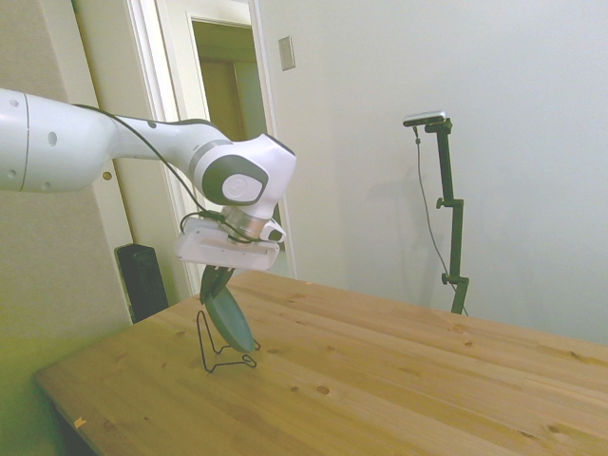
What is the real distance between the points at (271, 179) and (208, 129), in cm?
12.7
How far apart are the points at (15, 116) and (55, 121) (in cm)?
3.5
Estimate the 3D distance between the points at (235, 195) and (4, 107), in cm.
28.7
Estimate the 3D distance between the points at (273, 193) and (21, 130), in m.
0.347
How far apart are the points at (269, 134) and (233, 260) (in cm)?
24.2
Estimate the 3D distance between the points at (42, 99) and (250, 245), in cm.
38.9
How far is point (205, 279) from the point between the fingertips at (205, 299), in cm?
4.9
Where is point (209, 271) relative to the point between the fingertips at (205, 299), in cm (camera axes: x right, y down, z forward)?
1.7, -6.1, -3.8
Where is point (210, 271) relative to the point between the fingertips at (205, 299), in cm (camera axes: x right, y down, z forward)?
2.0, -6.1, -4.2
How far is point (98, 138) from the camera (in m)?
0.446
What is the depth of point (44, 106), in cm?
40.3
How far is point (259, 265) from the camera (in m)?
0.741
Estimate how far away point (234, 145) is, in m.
0.572
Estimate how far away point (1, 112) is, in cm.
37.0
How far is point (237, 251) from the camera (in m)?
0.695
